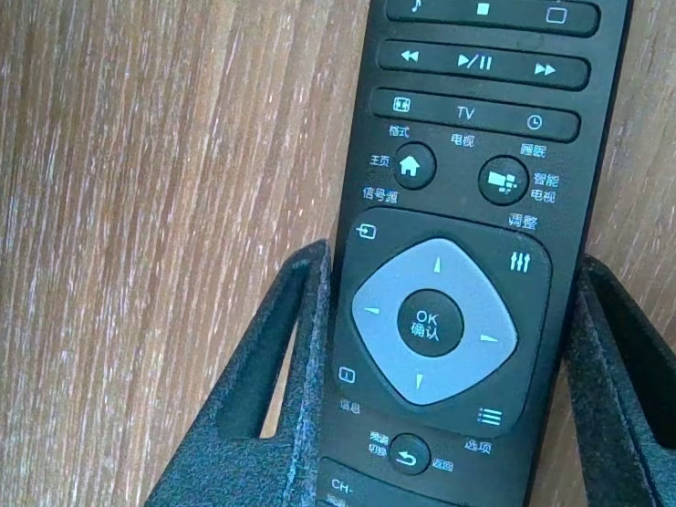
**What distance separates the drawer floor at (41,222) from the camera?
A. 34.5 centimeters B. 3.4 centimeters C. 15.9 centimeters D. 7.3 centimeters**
C. 15.9 centimeters

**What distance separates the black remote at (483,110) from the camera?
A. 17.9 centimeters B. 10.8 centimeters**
B. 10.8 centimeters

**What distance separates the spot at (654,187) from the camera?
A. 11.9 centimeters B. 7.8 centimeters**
A. 11.9 centimeters

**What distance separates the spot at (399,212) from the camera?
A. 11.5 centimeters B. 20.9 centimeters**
A. 11.5 centimeters

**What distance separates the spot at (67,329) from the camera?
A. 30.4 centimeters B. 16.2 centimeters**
B. 16.2 centimeters

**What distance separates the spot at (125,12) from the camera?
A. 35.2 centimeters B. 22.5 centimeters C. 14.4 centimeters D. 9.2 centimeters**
C. 14.4 centimeters

